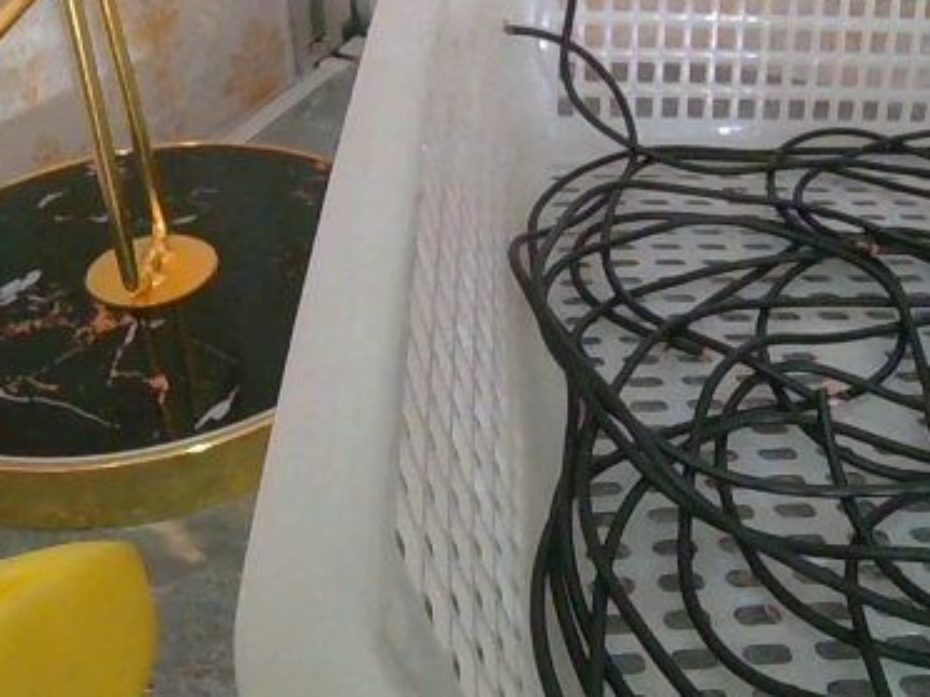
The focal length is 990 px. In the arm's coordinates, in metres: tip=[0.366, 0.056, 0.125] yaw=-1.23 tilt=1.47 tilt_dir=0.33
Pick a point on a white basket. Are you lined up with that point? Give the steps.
White basket: at (361, 450)
Spot straight below the gripper: below the picture
Gap right in the picture ≈ -0.031 m
Gap up in the picture ≈ 0.028 m
Picture right, in the arm's axes = (cos(yaw), sin(yaw)) = (cos(-1.23), sin(-1.23)) = (0.334, -0.942)
Picture up, in the arm's axes = (-sin(yaw), cos(yaw)) = (0.942, 0.334)
Move = gap right × picture right + gap up × picture up = -0.031 × (0.334, -0.942) + 0.028 × (0.942, 0.334) = (0.016, 0.039) m
Target = tip + move = (0.366, 0.056) + (0.016, 0.039) = (0.382, 0.095) m
Length of the move = √(0.016² + 0.039²) = 0.042 m
Lined up (within 0.02 m)? 0.042 ≥ 0.02, so no
